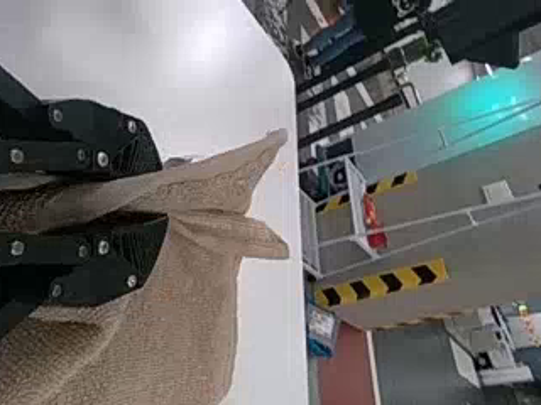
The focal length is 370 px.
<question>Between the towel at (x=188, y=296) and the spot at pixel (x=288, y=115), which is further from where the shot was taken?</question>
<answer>the spot at pixel (x=288, y=115)</answer>
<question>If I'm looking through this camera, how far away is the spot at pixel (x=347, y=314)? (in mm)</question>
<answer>approx. 2394 millimetres</answer>
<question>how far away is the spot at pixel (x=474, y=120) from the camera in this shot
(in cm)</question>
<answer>approx. 201.9 centimetres</answer>
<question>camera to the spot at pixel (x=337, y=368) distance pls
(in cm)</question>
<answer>approx. 238.2 centimetres</answer>
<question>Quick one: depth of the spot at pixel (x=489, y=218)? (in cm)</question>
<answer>approx. 171.9 centimetres</answer>
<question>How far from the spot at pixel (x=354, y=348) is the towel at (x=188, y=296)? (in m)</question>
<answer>approx. 2.606 metres</answer>
